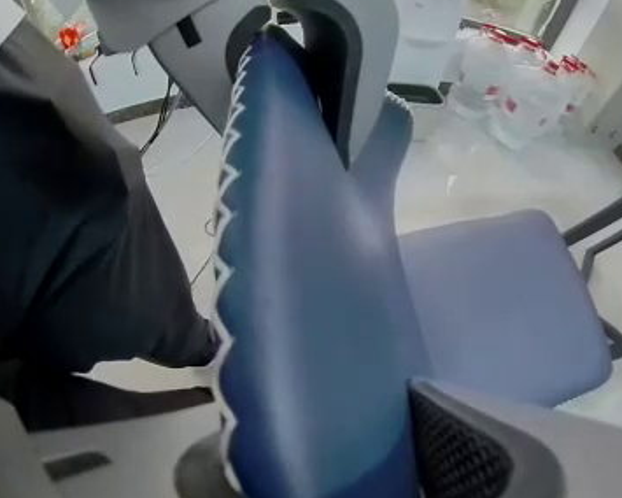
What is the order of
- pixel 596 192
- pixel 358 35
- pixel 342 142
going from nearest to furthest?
pixel 358 35, pixel 342 142, pixel 596 192

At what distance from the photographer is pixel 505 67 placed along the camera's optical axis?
95.5 cm

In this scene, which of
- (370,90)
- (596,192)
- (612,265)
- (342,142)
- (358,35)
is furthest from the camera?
(596,192)

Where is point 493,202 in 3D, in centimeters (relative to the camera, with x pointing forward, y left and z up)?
(101.0, -82.5, 22.0)

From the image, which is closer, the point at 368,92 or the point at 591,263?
the point at 368,92

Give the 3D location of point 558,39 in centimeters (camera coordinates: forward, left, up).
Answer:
(107.0, -170.2, 159.0)

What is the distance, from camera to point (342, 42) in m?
0.102

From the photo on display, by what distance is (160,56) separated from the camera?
3.44 inches

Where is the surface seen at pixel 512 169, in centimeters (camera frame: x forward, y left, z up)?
(109.9, -104.4, 43.5)

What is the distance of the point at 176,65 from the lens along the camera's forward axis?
92 mm

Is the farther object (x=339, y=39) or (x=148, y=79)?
(x=148, y=79)

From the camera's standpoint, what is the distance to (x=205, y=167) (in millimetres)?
1201

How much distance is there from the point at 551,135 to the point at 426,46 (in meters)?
1.152

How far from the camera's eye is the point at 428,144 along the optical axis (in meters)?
1.191

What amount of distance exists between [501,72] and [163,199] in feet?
5.808

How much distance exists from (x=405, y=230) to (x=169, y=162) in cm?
116.0

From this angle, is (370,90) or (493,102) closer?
(370,90)

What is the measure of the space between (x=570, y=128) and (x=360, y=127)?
7.153 ft

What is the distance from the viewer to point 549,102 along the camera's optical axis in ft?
2.912

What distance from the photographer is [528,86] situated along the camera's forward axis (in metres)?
0.900

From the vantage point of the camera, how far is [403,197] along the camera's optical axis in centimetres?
105.5

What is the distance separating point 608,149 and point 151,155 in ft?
10.273

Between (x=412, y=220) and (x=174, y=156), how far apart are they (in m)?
1.171
